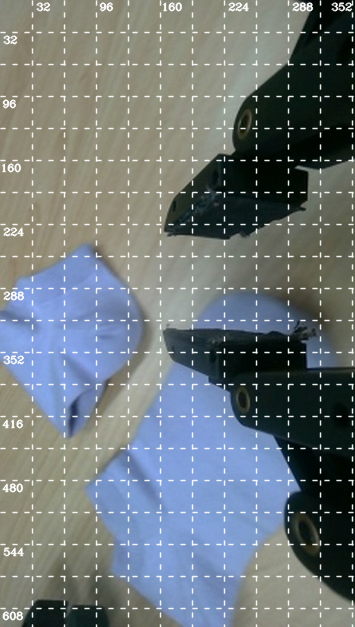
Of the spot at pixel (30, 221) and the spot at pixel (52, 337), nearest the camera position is the spot at pixel (52, 337).
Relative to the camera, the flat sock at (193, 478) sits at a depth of 16.4 cm.
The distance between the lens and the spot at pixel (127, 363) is 18.4 cm.
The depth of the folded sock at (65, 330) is 17.7 cm.
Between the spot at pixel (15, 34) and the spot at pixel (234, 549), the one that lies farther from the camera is the spot at pixel (15, 34).
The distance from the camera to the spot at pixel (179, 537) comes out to 16.7 cm.
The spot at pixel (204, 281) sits 16.2 cm from the camera.
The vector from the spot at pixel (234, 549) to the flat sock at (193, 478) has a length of 3.8 cm.
